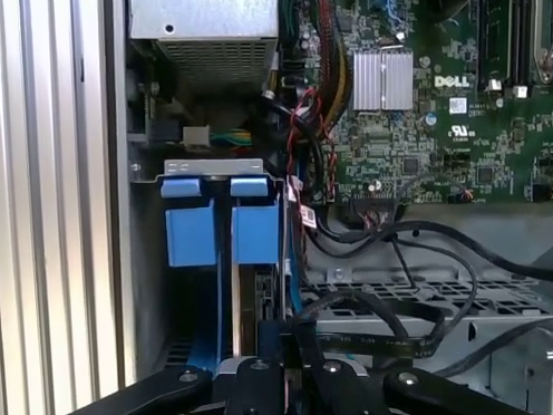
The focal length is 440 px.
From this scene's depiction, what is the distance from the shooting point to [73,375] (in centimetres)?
35.4

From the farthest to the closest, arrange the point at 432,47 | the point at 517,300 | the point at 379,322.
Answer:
the point at 432,47 > the point at 517,300 > the point at 379,322

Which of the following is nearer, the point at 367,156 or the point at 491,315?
the point at 491,315

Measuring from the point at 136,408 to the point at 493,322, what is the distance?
0.796 feet

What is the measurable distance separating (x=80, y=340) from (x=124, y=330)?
19.7cm

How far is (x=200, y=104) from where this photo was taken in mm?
323

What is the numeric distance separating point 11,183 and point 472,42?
375 millimetres

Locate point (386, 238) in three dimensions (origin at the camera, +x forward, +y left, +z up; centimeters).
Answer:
(34.2, -8.3, -2.3)

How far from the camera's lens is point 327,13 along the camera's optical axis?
261 millimetres

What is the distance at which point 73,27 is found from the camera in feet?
1.103

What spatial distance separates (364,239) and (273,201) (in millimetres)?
154

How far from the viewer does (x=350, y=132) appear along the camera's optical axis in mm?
338

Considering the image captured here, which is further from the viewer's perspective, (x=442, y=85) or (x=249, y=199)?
(x=442, y=85)

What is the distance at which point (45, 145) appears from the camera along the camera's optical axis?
1.116 ft

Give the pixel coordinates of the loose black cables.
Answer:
(417, 310)

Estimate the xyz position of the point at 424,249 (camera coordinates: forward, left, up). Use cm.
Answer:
(36.4, -11.9, -3.4)

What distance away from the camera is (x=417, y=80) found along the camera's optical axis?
0.339 meters

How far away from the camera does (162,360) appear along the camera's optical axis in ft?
0.839
